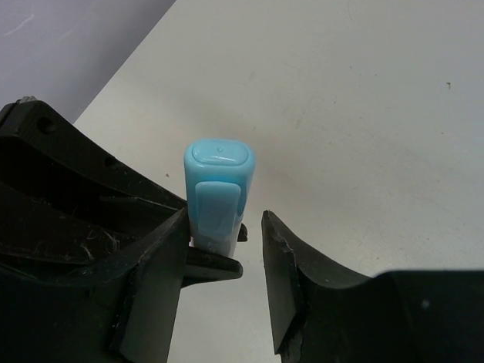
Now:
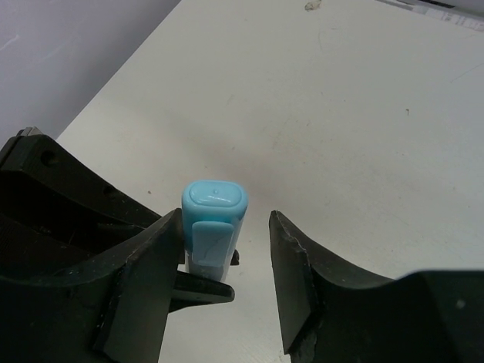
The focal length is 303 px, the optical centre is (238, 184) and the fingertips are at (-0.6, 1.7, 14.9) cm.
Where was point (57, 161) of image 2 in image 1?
[55, 129]
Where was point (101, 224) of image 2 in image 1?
[103, 197]
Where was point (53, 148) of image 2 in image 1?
[50, 115]
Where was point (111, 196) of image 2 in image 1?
[113, 168]
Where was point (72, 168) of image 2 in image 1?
[71, 137]
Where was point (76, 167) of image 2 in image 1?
[76, 136]
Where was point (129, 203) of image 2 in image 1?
[131, 174]
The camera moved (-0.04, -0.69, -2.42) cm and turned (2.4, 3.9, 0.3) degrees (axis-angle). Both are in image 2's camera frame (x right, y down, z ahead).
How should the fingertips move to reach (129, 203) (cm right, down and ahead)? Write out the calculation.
Match in image 1: (131, 174)
Lens distortion: small
With the camera's turn undone = (131, 174) rotated by (-2.4, -3.9, -0.3) degrees = (107, 187)
Shift in x = 107 - 129 = -22 px
Pixels from centre = 107 - 238 = -131 px
Depth = (focal length × move right - pixels from centre × move ahead) / shift = (303 × (-0.04) - (-131) × (-2.42)) / (-22) = (-12.12 - 317.02) / (-22) = -329.14 / (-22) = 15.0 cm
Right of the camera = (x - centre x) × depth / focal length = (129 - 238) × 15.0 / 303 = -5.4 cm
Down from the camera = (y - centre y) × depth / focal length = (203 - 184) × 15.0 / 303 = 0.9 cm
From the fingertips = (right, down, depth) - fingertips = (-5.4, 0.9, 15.0) - (-0.6, 1.7, 14.9) = (-4.8, -0.8, 0.1) cm
Between the fingers? maybe
